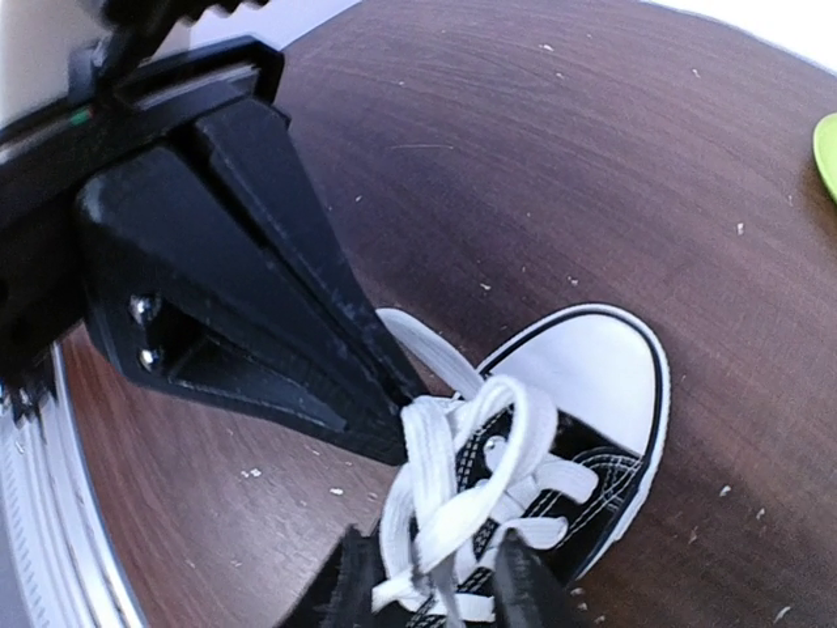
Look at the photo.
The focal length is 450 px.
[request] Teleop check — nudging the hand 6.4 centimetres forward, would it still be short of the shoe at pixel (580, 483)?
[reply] No.
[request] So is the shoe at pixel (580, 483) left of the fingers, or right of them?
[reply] right
